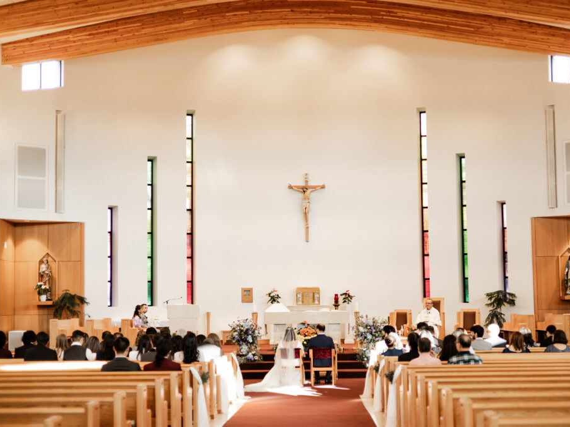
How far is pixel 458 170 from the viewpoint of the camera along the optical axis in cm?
1555

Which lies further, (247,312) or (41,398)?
(247,312)

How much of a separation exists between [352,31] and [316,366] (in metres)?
8.62

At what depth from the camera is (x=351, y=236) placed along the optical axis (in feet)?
51.6

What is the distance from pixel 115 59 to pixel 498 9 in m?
8.11

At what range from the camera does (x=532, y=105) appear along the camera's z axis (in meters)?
14.8

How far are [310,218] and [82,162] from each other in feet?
16.7

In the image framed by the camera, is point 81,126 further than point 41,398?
Yes

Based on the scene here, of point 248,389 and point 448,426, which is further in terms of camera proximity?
point 248,389

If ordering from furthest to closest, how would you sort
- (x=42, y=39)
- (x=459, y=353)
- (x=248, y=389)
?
(x=42, y=39), (x=248, y=389), (x=459, y=353)

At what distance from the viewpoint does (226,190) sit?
1584 cm

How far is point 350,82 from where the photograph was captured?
15898mm

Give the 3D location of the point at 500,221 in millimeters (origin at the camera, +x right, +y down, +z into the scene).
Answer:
(4707, 164, 15225)

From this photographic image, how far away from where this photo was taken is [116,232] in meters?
15.3

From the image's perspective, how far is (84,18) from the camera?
1214 cm

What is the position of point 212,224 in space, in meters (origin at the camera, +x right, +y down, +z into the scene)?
(-1.63, 0.24, 15.73)

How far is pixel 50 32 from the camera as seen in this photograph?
13840 mm

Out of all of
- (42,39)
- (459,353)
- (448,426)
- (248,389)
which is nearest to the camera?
(448,426)

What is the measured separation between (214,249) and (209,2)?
5.36 metres

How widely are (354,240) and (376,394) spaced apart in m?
7.87

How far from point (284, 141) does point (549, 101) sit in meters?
5.76

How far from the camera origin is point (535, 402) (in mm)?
3646

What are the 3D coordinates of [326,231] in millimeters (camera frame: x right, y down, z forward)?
(947, 396, 15783)
